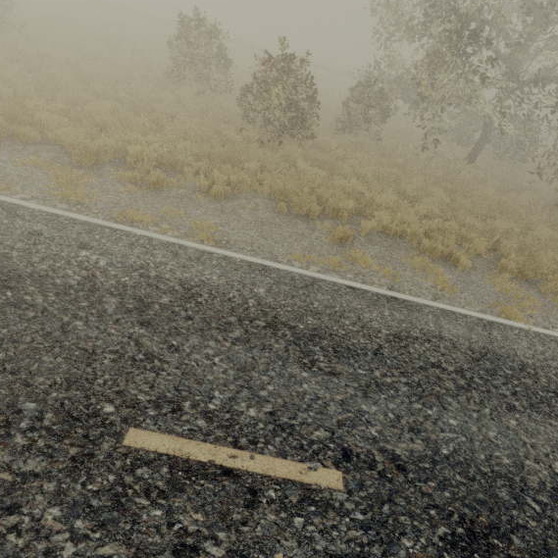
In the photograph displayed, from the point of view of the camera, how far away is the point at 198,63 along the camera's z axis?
564 inches

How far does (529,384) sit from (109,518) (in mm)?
5894

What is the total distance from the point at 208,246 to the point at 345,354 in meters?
3.24

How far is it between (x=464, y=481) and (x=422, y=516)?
756 millimetres

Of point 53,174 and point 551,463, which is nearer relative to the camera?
point 551,463

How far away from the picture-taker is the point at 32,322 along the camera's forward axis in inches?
148

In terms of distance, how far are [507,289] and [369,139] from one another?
9965mm

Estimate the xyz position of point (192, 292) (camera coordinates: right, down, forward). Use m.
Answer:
(-1.34, 0.22, 4.84)

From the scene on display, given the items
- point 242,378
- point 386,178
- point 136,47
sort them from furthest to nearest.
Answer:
point 136,47 > point 386,178 > point 242,378

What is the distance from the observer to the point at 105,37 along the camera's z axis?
798 inches

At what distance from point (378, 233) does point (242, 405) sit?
6.37 meters

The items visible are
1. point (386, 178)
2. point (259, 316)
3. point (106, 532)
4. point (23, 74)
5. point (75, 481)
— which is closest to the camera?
point (106, 532)

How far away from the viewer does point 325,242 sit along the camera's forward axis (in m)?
7.46

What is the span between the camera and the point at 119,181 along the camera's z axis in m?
7.47

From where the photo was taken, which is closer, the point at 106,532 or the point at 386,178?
the point at 106,532

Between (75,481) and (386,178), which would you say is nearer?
(75,481)

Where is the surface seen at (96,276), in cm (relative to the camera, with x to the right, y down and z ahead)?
(-272, -4, 464)

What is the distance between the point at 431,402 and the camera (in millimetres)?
4203

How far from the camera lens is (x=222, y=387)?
3.66 meters

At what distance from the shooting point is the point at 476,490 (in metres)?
3.39

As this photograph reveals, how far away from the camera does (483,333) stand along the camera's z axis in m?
5.79

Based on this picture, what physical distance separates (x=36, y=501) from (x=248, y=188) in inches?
302

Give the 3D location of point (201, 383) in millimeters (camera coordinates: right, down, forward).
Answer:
(-916, 1244, 3639)
